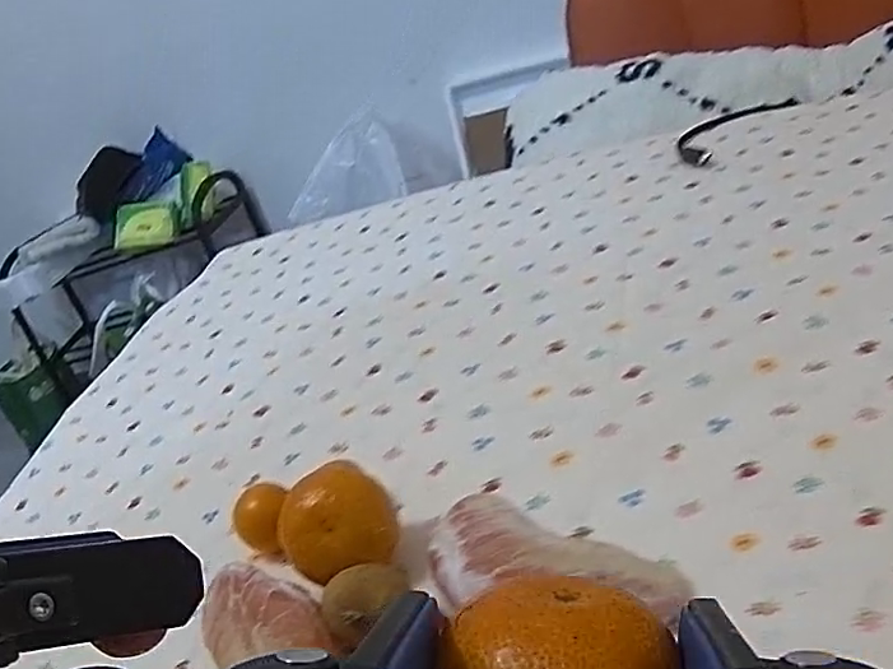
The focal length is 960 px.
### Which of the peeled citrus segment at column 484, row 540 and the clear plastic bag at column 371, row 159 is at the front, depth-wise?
Pretty sure it's the peeled citrus segment.

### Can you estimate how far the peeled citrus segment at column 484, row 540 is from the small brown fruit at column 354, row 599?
Somewhere around 0.042 m.

